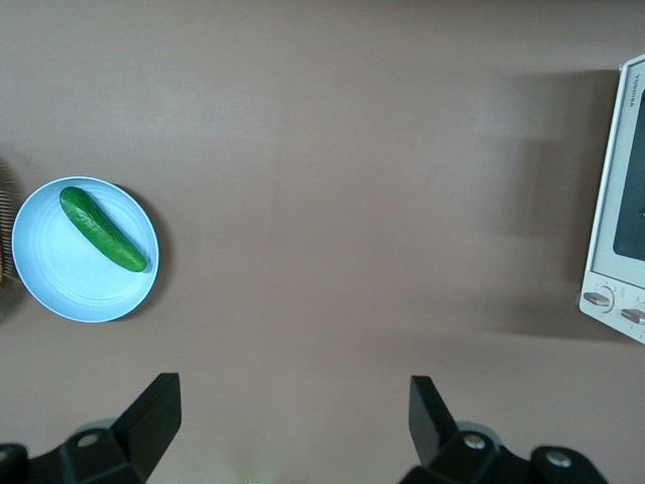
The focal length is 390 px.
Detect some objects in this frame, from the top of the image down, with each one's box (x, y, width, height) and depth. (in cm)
1. white toaster oven: [579, 55, 66, 288]; 52.6 cm
2. brown brush: [0, 159, 19, 128]; 60.8 cm
3. light blue plate: [12, 176, 147, 147]; 61.7 cm
4. green cucumber: [59, 187, 88, 85]; 56.8 cm

